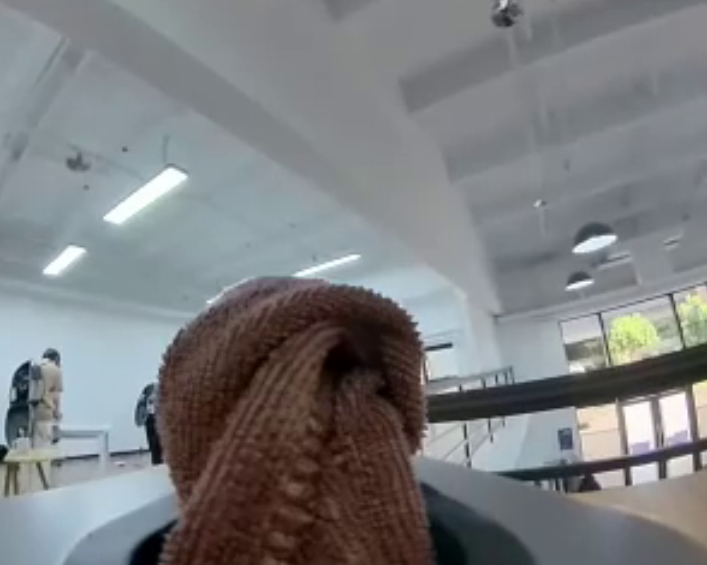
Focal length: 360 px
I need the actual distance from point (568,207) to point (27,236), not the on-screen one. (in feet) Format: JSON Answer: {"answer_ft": 28.2}
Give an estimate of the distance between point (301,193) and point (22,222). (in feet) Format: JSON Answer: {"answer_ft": 13.2}
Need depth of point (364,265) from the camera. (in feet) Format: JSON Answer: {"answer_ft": 21.9}
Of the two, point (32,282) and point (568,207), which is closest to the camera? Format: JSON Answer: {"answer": "point (32,282)"}
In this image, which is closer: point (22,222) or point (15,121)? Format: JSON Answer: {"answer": "point (15,121)"}
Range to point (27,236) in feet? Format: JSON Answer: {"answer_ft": 13.8}
